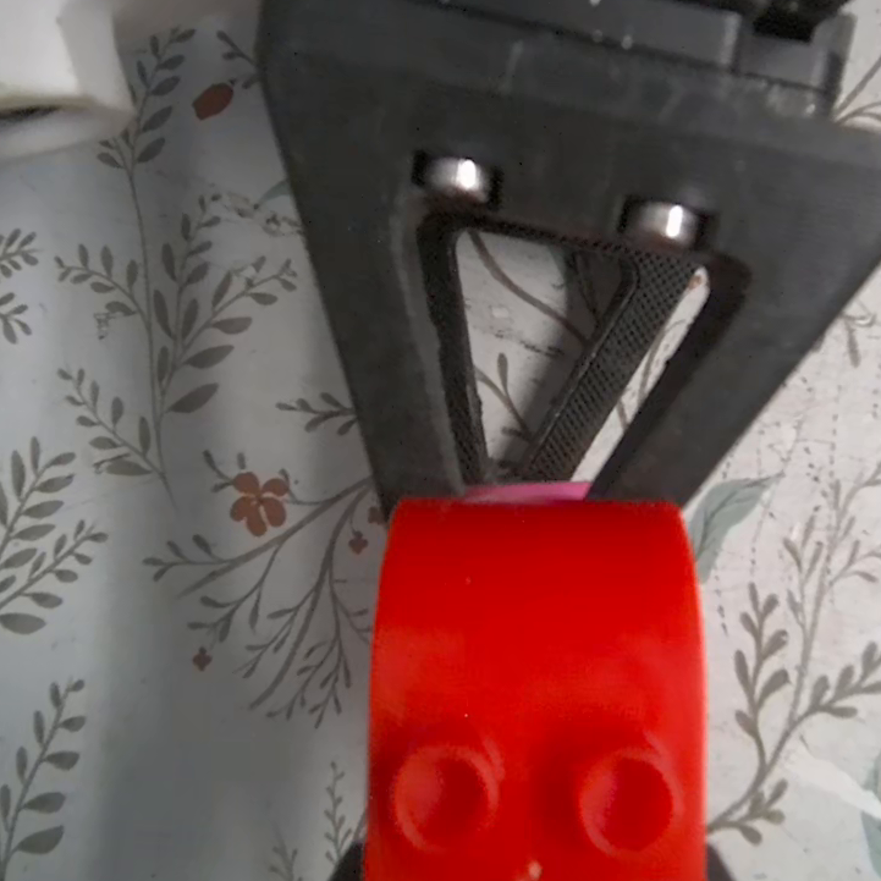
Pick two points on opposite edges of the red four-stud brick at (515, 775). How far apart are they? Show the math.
True size: about 3.1 cm
Endpoints: (369, 773), (704, 779)
Apparent size = sqrt((704 - 369)^2 + (779 - 773)^2) = 335 px
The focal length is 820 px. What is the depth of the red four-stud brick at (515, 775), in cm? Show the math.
Depth = focal length * true size / apparent size = 820 * 3.1 / 335 = 7.6 cm
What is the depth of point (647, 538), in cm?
8.5
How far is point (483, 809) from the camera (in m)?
0.07
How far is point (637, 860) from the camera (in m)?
0.07
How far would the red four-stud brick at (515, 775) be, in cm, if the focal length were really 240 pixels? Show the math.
Depth = focal length * true size / apparent size = 240 * 3.1 / 335 = 2.2 cm
